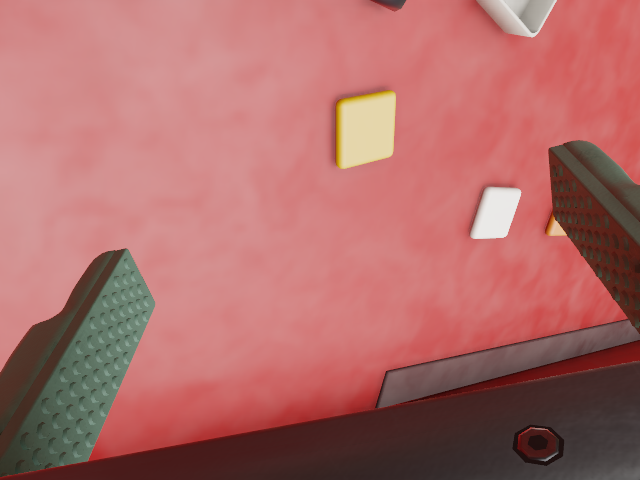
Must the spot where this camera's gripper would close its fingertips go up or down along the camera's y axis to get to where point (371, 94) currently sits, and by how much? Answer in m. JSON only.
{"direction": "up", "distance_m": 0.098}

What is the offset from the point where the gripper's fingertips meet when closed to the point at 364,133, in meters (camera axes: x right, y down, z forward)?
(0.027, -0.072, 0.248)

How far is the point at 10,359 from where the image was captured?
121mm

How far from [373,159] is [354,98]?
49 millimetres

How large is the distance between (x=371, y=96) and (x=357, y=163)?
47 mm

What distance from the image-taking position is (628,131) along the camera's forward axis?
0.615 meters

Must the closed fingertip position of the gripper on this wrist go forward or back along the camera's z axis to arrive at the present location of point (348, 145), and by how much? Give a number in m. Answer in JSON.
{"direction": "forward", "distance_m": 0.245}

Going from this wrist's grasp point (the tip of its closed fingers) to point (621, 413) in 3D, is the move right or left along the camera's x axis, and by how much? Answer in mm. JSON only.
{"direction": "right", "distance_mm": 26}

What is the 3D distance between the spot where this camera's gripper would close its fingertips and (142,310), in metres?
0.057

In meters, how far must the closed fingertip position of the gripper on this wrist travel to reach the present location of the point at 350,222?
0.289

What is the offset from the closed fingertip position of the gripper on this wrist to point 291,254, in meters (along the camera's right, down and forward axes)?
(-0.025, 0.013, 0.268)

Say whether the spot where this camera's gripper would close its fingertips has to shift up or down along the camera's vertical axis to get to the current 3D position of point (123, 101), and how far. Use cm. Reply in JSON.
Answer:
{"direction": "up", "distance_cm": 7.3}

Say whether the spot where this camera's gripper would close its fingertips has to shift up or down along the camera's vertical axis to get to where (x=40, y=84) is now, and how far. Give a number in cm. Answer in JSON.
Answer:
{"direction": "up", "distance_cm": 7.5}

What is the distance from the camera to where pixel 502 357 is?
2.122 ft

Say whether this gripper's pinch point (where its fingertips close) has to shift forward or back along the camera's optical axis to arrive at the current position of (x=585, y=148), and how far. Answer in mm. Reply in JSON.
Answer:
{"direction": "back", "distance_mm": 20}

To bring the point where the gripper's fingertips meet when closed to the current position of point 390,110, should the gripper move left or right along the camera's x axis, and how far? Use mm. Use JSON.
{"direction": "right", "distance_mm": 46}

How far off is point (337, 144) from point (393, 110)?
4.9 centimetres

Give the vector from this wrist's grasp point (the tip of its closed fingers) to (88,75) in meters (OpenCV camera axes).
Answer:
(-0.124, -0.083, 0.144)

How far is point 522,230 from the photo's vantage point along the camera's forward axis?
1.893ft

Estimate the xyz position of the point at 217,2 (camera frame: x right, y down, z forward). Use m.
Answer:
(-0.057, -0.132, 0.319)
